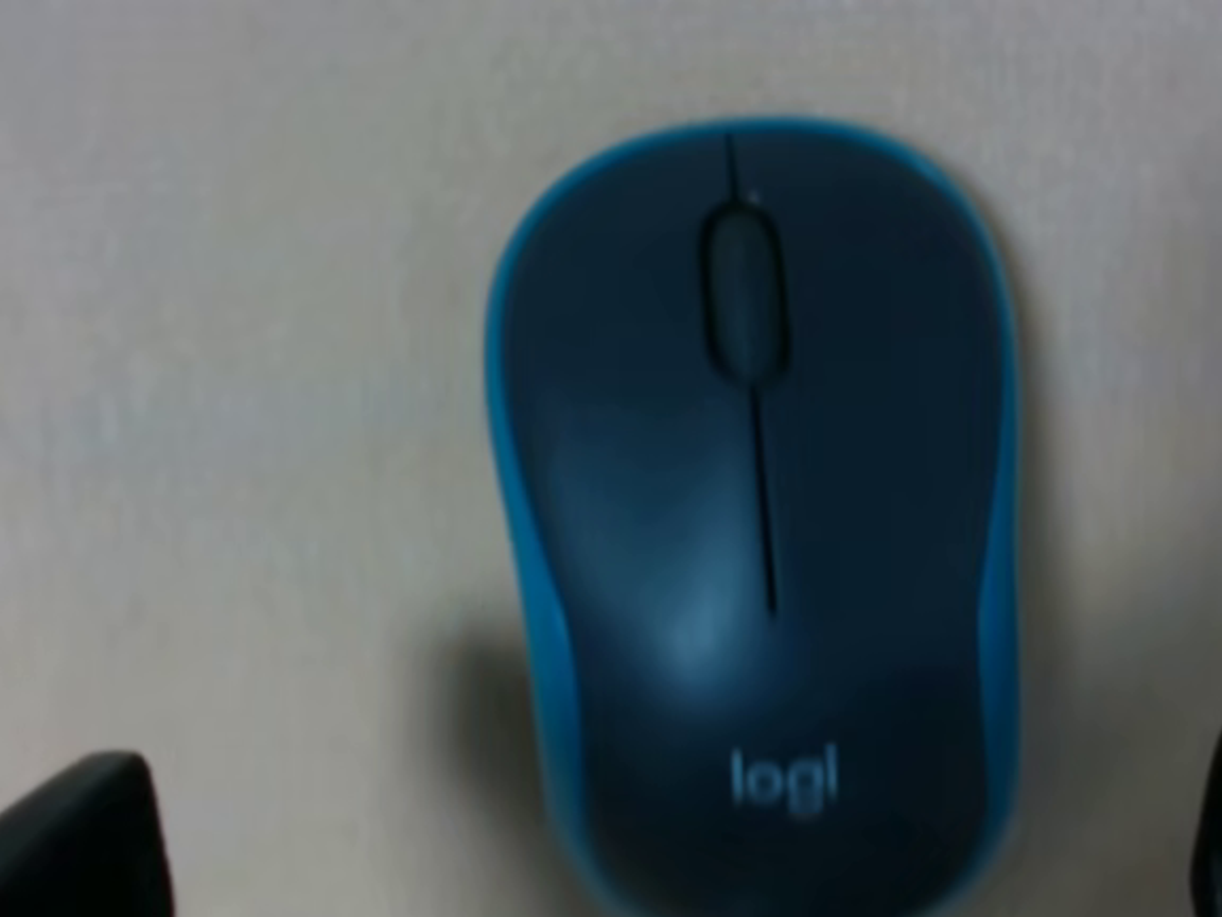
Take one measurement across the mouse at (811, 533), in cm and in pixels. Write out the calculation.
Real span ≈ 5.4 cm
Endpoints: (511, 535), (1016, 532)
Apparent span = √((1016 − 511)² + (535 − 532)²) = 505 px
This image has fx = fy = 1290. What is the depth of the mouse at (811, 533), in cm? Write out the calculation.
Depth = focal length × real span / apparent span = 1290 × 5.4 / 505 = 13.8 cm
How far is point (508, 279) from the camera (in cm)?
14.4
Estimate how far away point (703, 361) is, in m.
0.135
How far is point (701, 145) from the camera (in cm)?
14.3
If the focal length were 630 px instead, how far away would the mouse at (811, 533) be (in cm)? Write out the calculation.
Depth = focal length × real span / apparent span = 630 × 5.4 / 505 = 6.7 cm
